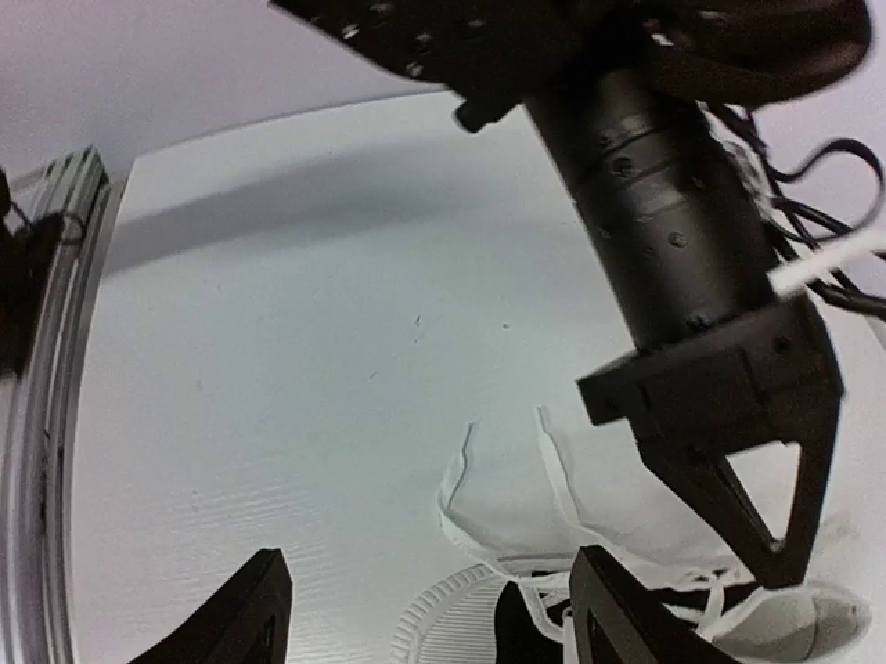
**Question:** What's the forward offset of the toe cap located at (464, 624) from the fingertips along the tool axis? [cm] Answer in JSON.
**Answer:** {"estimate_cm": 5.6}

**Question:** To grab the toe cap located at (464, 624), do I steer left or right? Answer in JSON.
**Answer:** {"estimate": "right"}

